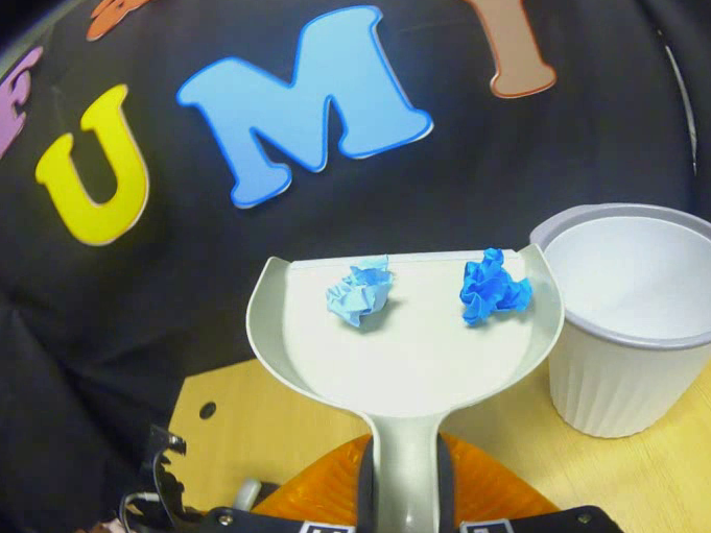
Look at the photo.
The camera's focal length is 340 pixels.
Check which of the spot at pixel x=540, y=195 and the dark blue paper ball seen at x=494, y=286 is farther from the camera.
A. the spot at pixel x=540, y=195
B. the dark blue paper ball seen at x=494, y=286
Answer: A
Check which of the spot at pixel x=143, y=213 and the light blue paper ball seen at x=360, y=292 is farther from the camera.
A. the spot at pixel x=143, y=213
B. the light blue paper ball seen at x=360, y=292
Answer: A
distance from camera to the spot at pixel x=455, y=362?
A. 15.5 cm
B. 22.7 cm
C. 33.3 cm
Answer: A
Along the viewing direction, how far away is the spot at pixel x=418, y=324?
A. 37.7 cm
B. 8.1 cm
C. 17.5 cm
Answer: C
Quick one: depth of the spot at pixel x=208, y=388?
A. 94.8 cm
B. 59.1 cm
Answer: B
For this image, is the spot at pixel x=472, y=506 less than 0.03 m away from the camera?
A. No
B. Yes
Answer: A
